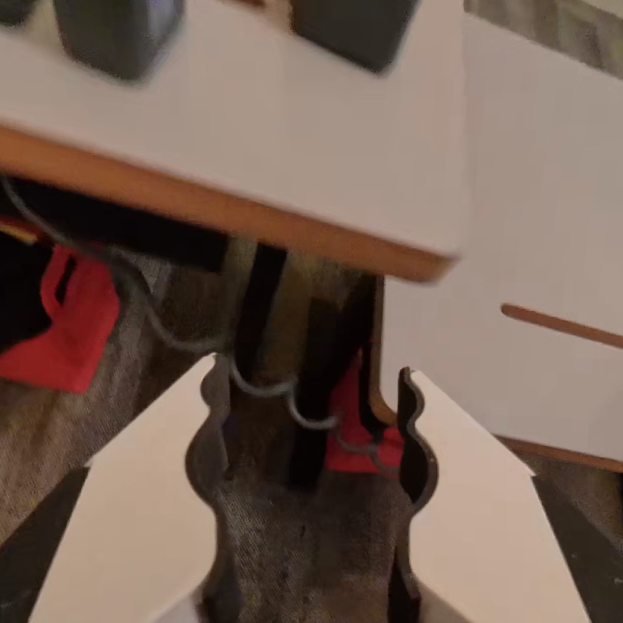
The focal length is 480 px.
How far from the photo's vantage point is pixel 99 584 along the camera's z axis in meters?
0.06

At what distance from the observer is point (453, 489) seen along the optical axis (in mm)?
83

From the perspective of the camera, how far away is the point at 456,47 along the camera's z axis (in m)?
0.43

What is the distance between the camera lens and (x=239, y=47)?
351 millimetres

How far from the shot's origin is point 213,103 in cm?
31.7

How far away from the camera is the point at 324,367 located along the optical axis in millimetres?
1119

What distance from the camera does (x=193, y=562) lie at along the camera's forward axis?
68 millimetres

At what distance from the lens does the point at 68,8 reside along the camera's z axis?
11.06 inches

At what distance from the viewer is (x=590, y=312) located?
0.64 m
